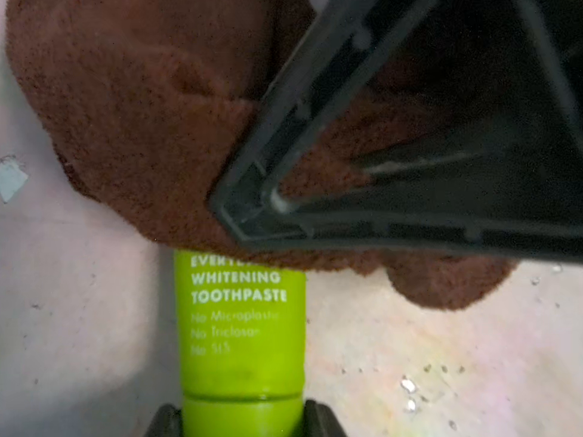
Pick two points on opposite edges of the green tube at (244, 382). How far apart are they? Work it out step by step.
Physical span ≈ 2.7 cm
Edges: (181, 383), (303, 382)
Span in the image = sqrt((303 - 181)^2 + (383 - 382)^2) = 122 px
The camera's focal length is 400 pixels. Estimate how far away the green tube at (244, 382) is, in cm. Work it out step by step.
Distance from the camera = focal length * physical span / span in the image = 400 * 2.7 / 122 = 8.9 cm
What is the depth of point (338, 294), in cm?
11.3
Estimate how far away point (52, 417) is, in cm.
10.4
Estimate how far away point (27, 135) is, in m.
0.122
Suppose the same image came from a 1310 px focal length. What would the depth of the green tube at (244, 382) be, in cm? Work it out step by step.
Distance from the camera = focal length * physical span / span in the image = 1310 * 2.7 / 122 = 29.0 cm
